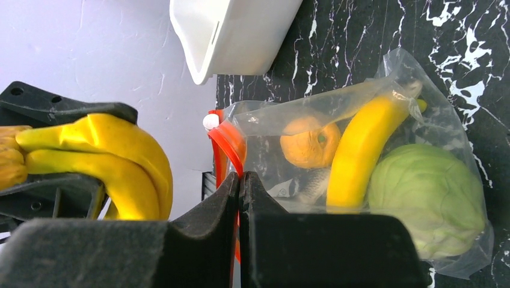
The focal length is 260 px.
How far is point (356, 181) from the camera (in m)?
0.243
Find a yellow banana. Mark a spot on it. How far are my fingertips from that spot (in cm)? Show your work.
Where the fingertips would meet: pixel (240, 176), depth: about 14.9 cm
Yellow banana: pixel (379, 117), depth: about 23.9 cm
Forward = object depth - fingertip depth = 23.9 - 14.9 = 9.0 cm
Right of the fingertips: about 12.3 cm
Down from the fingertips: about -4.4 cm
Straight-line distance = sqrt(forward^2 + right^2 + down^2) = sqrt(9.0^2 + 12.3^2 + (-4.4)^2) = 15.9 cm
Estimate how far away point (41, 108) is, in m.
0.197
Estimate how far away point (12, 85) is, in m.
0.203
